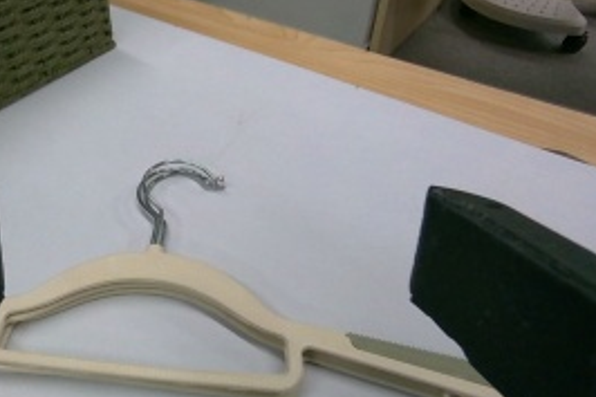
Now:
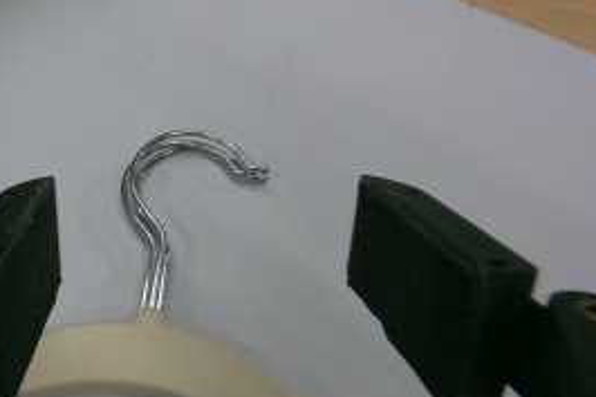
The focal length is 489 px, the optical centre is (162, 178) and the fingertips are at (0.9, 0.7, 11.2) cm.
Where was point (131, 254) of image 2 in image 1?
[143, 228]
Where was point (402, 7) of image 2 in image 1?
[314, 90]
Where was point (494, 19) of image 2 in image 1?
[371, 94]
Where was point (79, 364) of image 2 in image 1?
[116, 272]
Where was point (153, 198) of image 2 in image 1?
[156, 199]
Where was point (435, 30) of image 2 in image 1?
[333, 102]
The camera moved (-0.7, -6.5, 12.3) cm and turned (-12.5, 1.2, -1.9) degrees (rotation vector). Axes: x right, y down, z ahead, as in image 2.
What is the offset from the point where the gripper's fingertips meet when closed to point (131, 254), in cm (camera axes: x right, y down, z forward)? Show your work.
In image 1: (143, 228)
Lens distortion: small
With the camera's turn undone = (143, 228) rotated by (12.5, -1.2, 1.9) degrees = (133, 120)
Shift in y = 120 - 254 = -134 px
Pixels from centre = 120 - 178 = -58 px
Depth = (focal length * move down - pixels from centre * move ahead) / shift = (489 * (-6.5) - (-58) * 12.3) / (-134) = (-3178.5 - (-713.4)) / (-134) = -2465.1 / (-134) = 18.4 cm
Right of the camera = (x - centre x) * depth / focal length = (131 - 162) * 18.4 / 489 = -1.2 cm
Down from the camera = (y - centre y) * depth / focal length = (254 - 178) * 18.4 / 489 = 2.9 cm
Offset = (right, down, depth) - fingertips = (-1.2, 2.9, 18.4) - (0.9, 0.7, 11.2) = (-2.1, 2.2, 7.2) cm
Is that point where the fingertips would close? no
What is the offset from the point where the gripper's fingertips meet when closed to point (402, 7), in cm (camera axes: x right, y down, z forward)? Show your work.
In image 1: (314, 90)
Lens distortion: small
With the camera's turn undone = (314, 90) rotated by (12.5, -1.2, 1.9) degrees = (317, -20)
Shift in x = 317 - 402 = -85 px
Pixels from centre = 317 - 162 = 155 px
Depth = (focal length * move right - pixels from centre * move ahead) / shift = (489 * (-0.7) - 155 * 12.3) / (-85) = (-342.3 - 1906.5) / (-85) = -2248.8 / (-85) = 26.5 cm
Right of the camera: about 13.1 cm
Down from the camera: about -9.4 cm
Offset = (right, down, depth) - fingertips = (13.1, -9.4, 26.5) - (0.9, 0.7, 11.2) = (12.2, -10.1, 15.3) cm
Is that point where the fingertips would close? no
